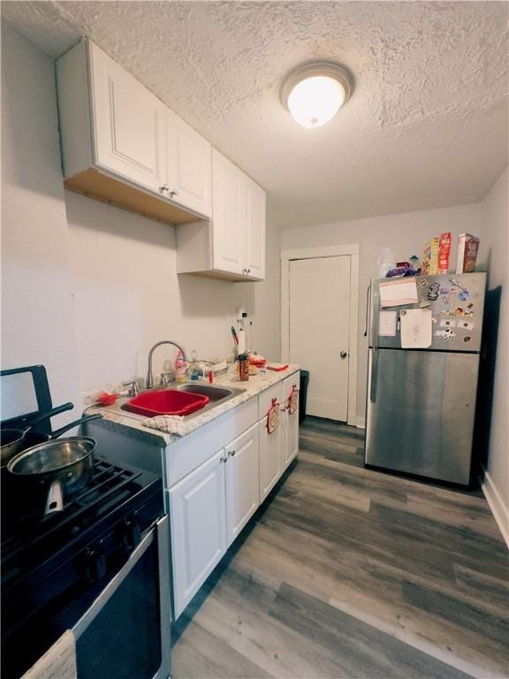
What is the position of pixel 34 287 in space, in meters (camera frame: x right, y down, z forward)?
(-0.86, -0.20, 1.06)

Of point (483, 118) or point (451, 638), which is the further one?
point (483, 118)

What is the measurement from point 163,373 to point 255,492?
95 cm

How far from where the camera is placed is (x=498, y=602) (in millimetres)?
1252

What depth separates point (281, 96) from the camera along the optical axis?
1.26 meters

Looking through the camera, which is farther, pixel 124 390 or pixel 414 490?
pixel 414 490

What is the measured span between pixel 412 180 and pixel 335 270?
1.13m

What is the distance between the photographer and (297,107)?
1220 millimetres

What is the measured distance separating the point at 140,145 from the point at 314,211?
198 centimetres

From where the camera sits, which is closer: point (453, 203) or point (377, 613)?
point (377, 613)

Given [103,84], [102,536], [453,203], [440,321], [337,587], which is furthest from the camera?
[453,203]

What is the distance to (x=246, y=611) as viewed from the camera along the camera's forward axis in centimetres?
122

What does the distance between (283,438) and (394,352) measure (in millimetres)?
1120

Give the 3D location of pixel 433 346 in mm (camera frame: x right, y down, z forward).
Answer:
(1344, 50, 2018)

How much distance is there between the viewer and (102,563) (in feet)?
2.12

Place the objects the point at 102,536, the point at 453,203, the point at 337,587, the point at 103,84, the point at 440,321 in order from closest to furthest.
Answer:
the point at 102,536 < the point at 103,84 < the point at 337,587 < the point at 440,321 < the point at 453,203

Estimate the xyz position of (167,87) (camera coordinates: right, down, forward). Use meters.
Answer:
(-0.40, -1.15, 1.23)

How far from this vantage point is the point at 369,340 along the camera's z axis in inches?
88.6

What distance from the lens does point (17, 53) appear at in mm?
984

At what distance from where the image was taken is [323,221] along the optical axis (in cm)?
305

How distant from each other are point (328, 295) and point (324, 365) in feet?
2.76

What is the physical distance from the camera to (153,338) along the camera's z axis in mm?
1717

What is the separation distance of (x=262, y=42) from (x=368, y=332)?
75.7 inches
